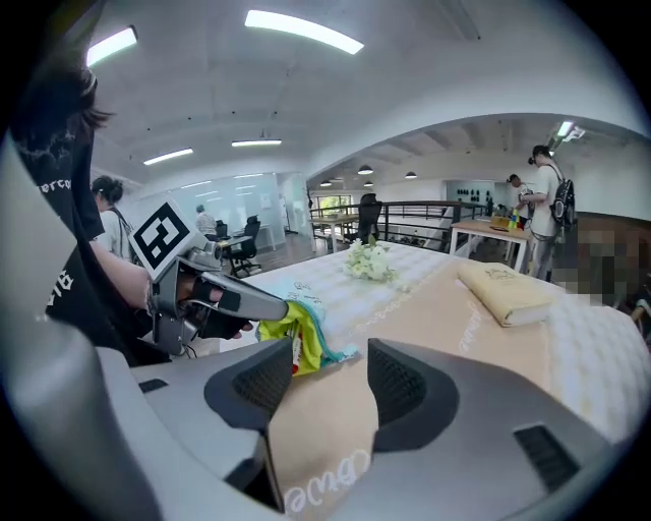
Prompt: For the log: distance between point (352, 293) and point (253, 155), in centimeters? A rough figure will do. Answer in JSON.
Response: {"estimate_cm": 508}

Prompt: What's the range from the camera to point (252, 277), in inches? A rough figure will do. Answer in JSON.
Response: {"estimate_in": 22}

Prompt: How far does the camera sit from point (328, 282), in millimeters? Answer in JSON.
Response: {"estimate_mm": 452}

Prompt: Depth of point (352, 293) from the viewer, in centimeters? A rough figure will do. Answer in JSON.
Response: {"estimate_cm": 38}

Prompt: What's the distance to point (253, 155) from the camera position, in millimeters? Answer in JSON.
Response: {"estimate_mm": 3626}

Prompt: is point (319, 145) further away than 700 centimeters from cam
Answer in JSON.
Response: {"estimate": false}

